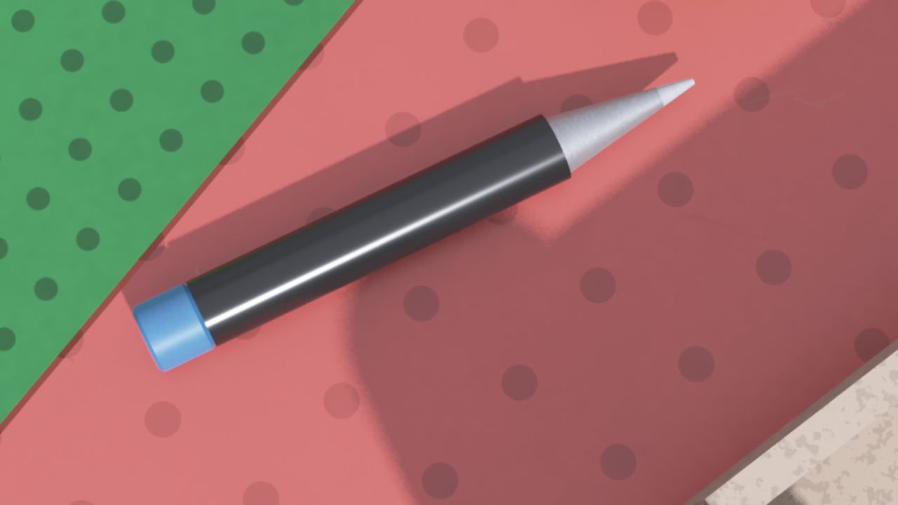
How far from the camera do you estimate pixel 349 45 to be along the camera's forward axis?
650mm

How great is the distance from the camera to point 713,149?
2.128ft

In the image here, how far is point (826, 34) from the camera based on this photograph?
65.3cm

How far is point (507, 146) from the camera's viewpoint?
2.071 ft

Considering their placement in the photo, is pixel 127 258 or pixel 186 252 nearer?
pixel 186 252

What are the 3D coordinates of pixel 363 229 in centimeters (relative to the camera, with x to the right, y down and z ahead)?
(-2.0, -0.5, 62.7)

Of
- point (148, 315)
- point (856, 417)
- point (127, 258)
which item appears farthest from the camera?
point (127, 258)

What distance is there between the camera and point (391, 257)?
24.84 inches

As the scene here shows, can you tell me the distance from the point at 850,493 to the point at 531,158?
4.29 inches

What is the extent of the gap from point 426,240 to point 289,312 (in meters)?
0.036

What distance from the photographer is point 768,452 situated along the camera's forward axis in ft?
1.848

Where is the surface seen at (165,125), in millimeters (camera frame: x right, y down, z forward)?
(-142, -64, 1351)

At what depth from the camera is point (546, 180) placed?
2.078 ft

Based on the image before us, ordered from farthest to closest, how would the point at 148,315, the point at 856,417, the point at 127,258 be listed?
the point at 127,258, the point at 148,315, the point at 856,417

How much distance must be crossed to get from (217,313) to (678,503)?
0.118 metres

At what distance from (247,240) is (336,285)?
0.090ft

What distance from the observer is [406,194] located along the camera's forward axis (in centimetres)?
62.9

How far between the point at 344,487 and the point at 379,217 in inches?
2.54

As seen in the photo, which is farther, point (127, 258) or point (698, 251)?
point (127, 258)

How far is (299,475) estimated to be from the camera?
635 mm

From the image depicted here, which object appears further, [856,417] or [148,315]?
[148,315]

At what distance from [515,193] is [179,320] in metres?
0.084

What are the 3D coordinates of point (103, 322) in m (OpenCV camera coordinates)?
(-0.082, 0.017, 0.639)
